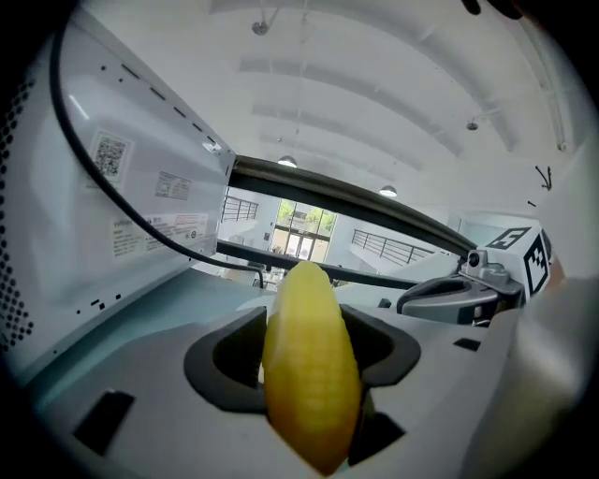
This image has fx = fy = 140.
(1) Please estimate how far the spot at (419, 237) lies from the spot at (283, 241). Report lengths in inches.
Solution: It comes to 235.8 inches.
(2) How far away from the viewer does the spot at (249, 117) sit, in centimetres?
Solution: The depth is 304.6 centimetres.
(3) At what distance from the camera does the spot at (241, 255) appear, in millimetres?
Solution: Estimated at 341 millimetres.
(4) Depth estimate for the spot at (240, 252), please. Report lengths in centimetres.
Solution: Maybe 33.8 centimetres.
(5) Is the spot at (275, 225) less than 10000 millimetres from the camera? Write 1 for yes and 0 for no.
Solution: 1
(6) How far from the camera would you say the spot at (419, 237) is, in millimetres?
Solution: Maybe 359 millimetres.
